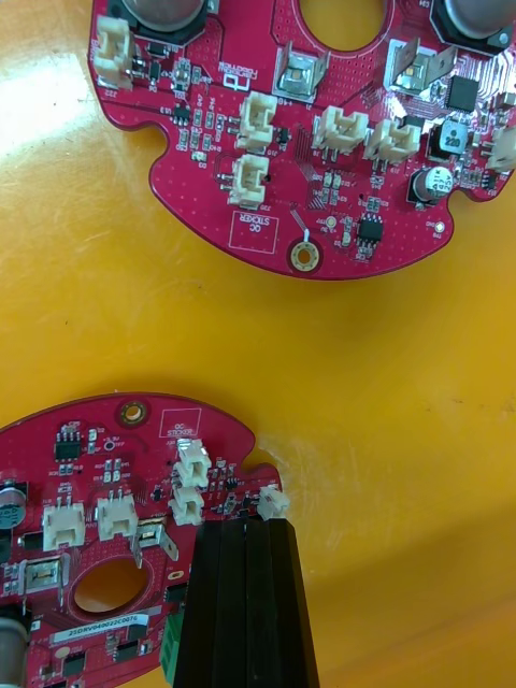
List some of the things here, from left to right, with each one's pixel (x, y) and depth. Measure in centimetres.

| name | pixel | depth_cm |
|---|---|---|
| red circuit board | [86, 450] | 9.3 |
| red circuit board | [321, 217] | 8.7 |

